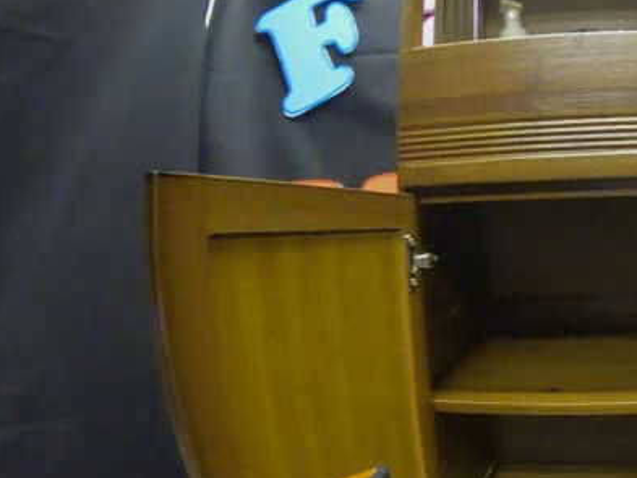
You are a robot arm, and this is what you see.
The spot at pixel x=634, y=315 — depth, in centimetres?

about 63.3 cm

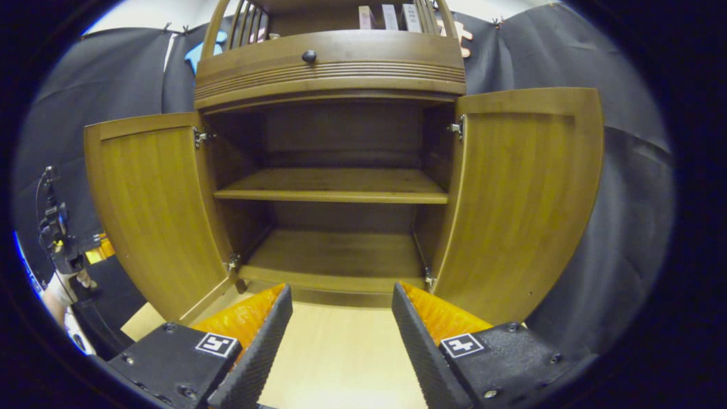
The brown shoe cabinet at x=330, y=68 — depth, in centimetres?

about 32.1 cm

